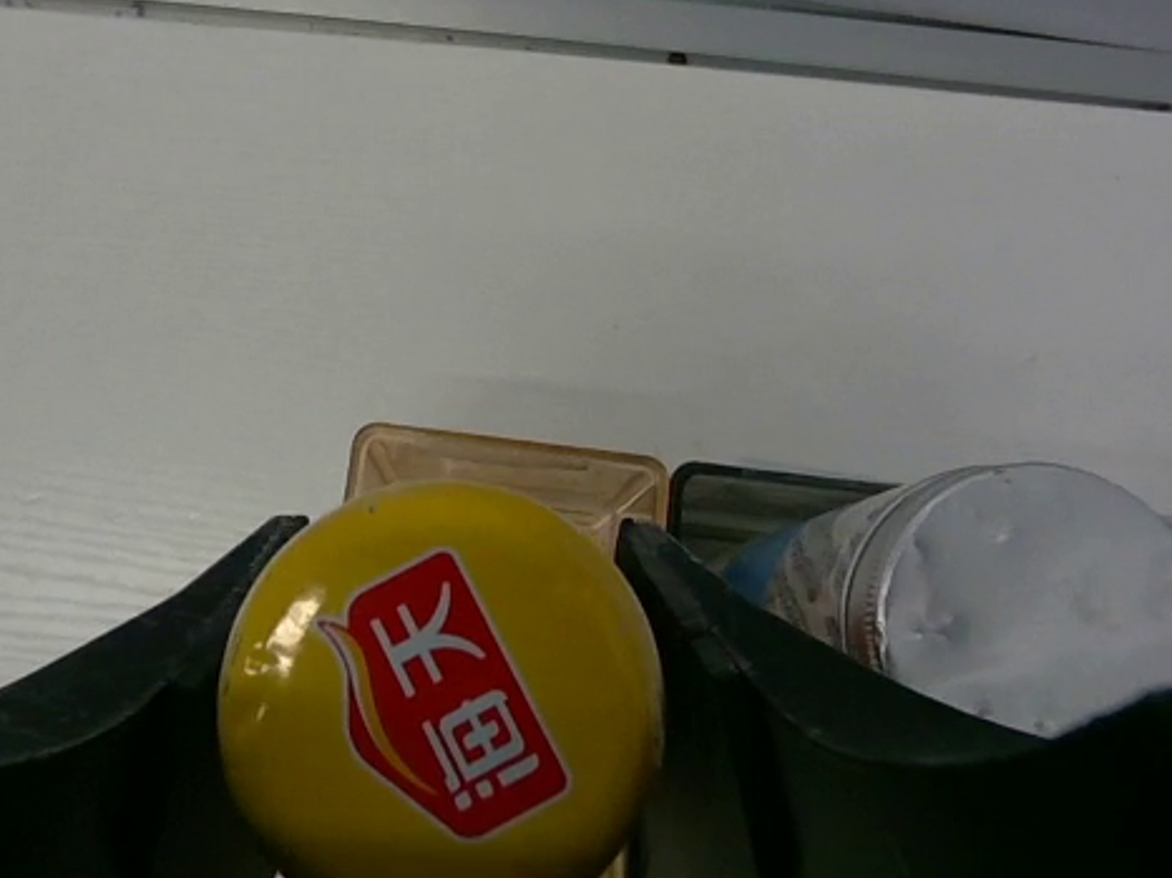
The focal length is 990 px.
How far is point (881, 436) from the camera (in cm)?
31.5
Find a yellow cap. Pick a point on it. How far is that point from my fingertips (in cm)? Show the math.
Where the fingertips would meet: pixel (461, 540), depth ≈ 14.9 cm
Yellow cap: pixel (438, 688), depth ≈ 7.4 cm
Ahead = object depth − fingertip depth = 7.4 − 14.9 = -7.5 cm
Right of the fingertips ≈ -0.2 cm
Down from the fingertips ≈ 0.1 cm
Distance = √(ahead² + right² + down²) = √((-7.5)² + (-0.2)² + 0.1²) = 7.5 cm
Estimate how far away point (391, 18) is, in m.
0.36
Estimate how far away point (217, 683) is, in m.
0.09
